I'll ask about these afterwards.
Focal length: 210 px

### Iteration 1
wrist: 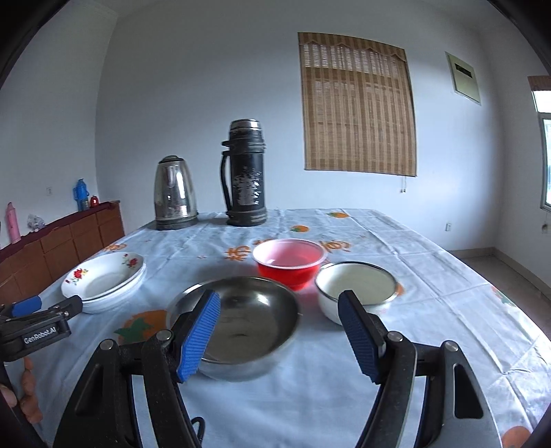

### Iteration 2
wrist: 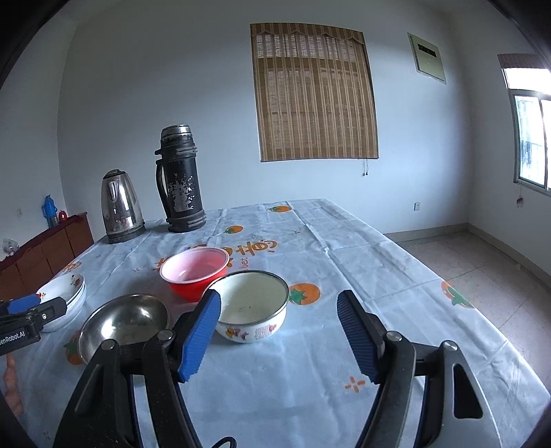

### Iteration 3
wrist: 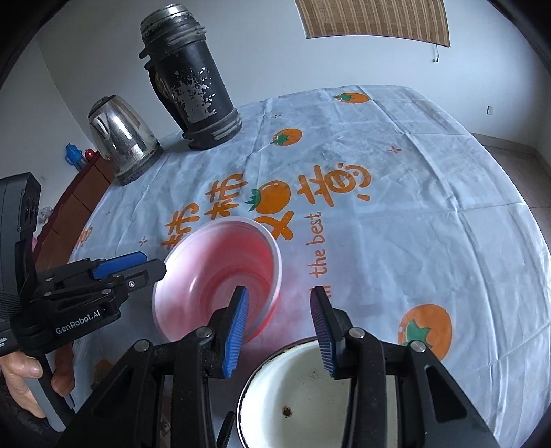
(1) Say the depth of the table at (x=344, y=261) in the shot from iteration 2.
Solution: 1.3 ft
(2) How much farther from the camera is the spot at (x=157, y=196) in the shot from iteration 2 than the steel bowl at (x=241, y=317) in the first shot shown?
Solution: 5.2 ft
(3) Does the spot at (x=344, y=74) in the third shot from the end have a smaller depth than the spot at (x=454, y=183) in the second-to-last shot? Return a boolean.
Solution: true
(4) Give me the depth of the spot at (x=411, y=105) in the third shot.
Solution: 1.1 ft
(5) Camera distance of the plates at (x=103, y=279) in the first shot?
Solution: 1.0 ft
